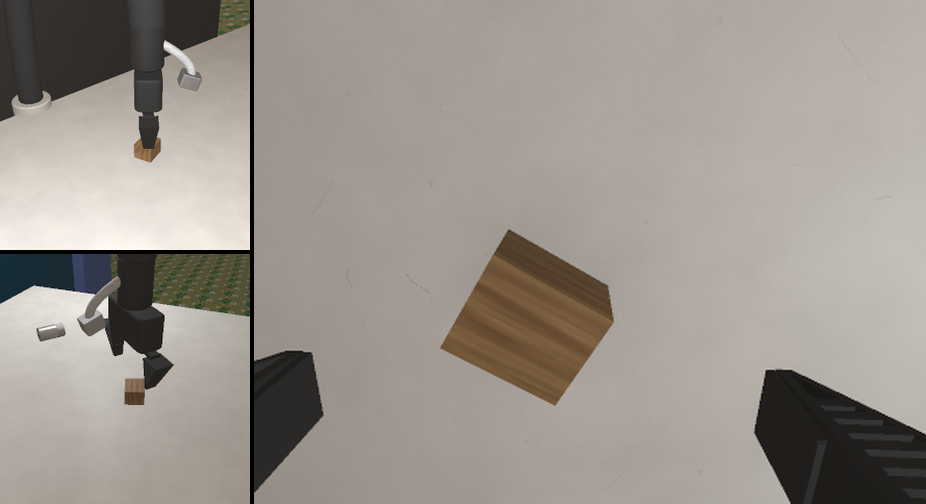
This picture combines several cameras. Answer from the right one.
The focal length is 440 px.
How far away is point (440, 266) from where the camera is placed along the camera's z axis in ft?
0.51

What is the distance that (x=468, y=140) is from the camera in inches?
5.60

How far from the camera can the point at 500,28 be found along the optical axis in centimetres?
13.3

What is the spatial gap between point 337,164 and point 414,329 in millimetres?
64

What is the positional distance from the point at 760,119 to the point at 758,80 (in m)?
0.01

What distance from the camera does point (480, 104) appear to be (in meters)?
0.14

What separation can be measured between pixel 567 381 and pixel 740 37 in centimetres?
11.9

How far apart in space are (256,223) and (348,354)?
2.23 inches

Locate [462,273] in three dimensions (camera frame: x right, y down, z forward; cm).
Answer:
(-4.6, 0.8, 15.6)

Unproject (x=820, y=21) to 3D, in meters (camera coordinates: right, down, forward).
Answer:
(0.069, -0.069, 0.134)

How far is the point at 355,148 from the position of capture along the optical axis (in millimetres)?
142

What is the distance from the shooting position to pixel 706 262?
0.16 m

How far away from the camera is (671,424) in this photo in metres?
0.18

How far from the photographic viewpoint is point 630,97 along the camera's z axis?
0.458 ft

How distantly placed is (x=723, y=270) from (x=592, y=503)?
0.391 ft

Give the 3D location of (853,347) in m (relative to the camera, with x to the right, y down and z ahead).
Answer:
(0.101, 0.037, 0.169)

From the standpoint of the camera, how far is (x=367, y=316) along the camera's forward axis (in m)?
0.16

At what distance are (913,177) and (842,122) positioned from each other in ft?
0.11
